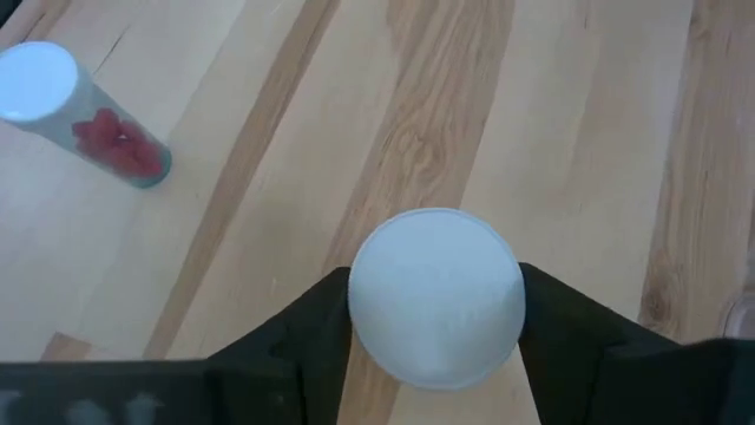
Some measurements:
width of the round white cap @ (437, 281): 1.6 inches.
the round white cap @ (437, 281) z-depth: 3.7 inches.
